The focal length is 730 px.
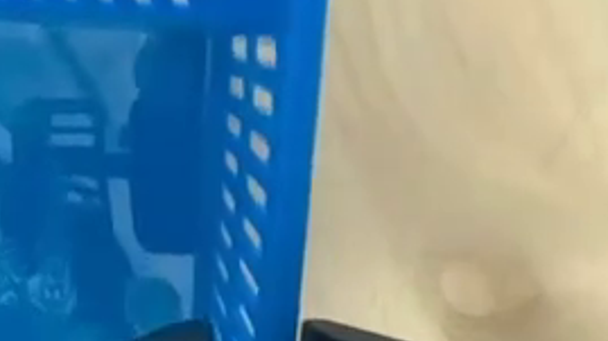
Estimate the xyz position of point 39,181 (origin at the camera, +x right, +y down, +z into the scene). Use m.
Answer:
(-0.059, 0.002, 0.156)

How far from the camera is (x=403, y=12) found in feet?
0.538

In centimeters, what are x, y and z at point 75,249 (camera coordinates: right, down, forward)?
(-5.2, 1.8, 16.0)

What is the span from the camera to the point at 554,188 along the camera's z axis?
0.173 meters

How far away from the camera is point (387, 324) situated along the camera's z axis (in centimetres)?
17.2

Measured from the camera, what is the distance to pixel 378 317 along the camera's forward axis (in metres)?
0.172

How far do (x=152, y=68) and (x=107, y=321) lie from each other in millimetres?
59

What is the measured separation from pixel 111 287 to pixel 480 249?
8.4cm

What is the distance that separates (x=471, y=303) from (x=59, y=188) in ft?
0.320

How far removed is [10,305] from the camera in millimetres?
159

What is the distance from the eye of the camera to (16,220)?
15.7 centimetres

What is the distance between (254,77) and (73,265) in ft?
0.204

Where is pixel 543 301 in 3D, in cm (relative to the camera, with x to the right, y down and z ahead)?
(5.4, 3.0, 17.6)

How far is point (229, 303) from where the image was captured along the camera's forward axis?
146 mm

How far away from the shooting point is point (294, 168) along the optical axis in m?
0.105

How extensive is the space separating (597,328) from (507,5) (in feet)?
0.251

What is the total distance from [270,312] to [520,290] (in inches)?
3.43

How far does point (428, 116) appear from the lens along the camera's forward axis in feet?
0.549
